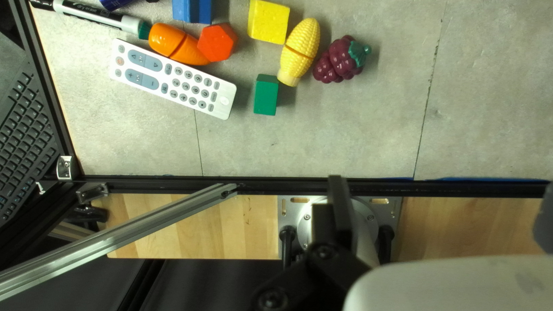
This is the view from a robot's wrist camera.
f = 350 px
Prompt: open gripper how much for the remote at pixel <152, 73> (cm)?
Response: I'd estimate 4.6 centimeters.

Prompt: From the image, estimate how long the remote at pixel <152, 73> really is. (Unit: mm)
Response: close to 149 millimeters

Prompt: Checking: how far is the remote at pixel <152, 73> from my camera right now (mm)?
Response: About 418 millimeters from the camera.

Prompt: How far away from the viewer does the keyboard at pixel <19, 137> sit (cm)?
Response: Estimated at 48.0 centimeters.

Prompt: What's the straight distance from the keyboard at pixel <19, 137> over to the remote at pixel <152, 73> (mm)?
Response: 228 millimeters or so.

